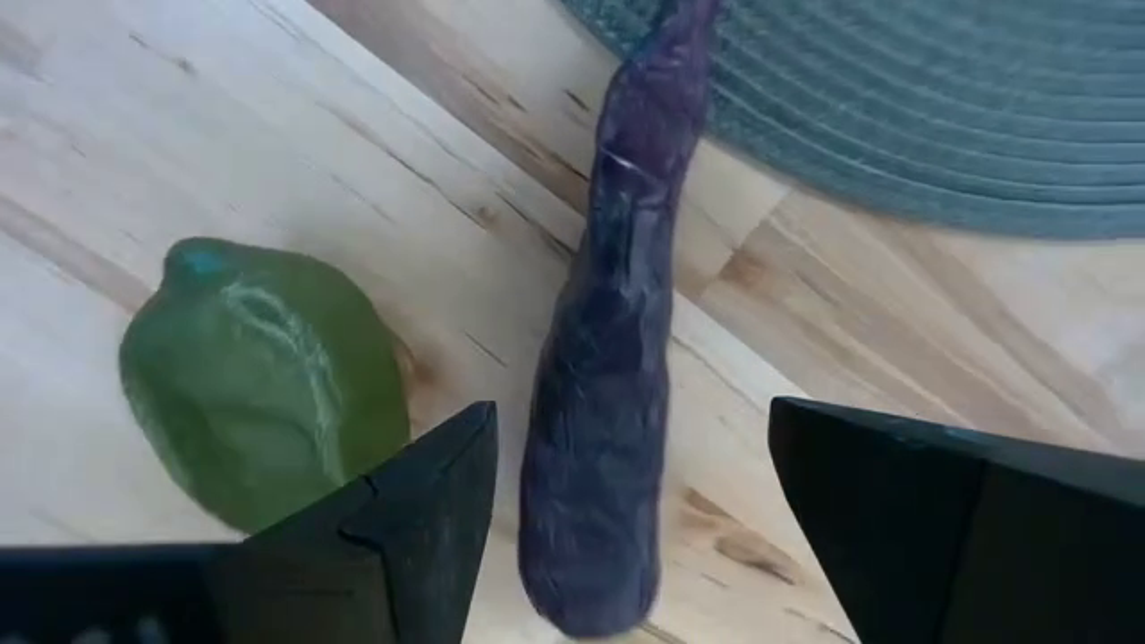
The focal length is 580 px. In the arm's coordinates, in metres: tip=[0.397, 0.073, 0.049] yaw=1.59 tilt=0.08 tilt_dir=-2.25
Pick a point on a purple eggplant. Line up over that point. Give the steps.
Purple eggplant: pixel (609, 394)
Where the gripper would land: (637, 378)
Error right in the image ≈ -0.007 m
Error up in the image ≈ -0.004 m
Image right, in the arm's axes = (cos(yaw), sin(yaw)) = (cos(1.59), sin(1.59)) = (-0.019, 1.000)
Image up, in the arm's axes = (-sin(yaw), cos(yaw)) = (-1.000, -0.019)
Move = error right * image right + error up * image up = -0.007 * (-0.019, 1.000) + (-0.004) * (-1.000, -0.019) = (0.004, -0.007) m
New position = tip + move = (0.397, 0.073) + (0.004, -0.007) = (0.401, 0.066) m
Distance to move = sqrt(0.004^2 + (-0.007)^2) = 0.008 m
Already lined up (within 0.02 m)? 0.008 < 0.02, so yes
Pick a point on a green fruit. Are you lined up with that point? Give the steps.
Green fruit: pixel (269, 387)
Where the gripper would land: (637, 378)
Error right in the image ≈ -0.077 m
Error up in the image ≈ 0.001 m
Image right, in the arm's axes = (cos(yaw), sin(yaw)) = (cos(1.59), sin(1.59)) = (-0.019, 1.000)
Image up, in the arm's axes = (-sin(yaw), cos(yaw)) = (-1.000, -0.019)
Move = error right * image right + error up * image up = -0.077 * (-0.019, 1.000) + 0.001 * (-1.000, -0.019) = (0.000, -0.077) m
New position = tip + move = (0.397, 0.073) + (0.000, -0.077) = (0.397, -0.004) m
Distance to move = sqrt(0.000^2 + (-0.077)^2) = 0.077 m
Lined up (within 0.02 m)? 0.077 >= 0.02, so no
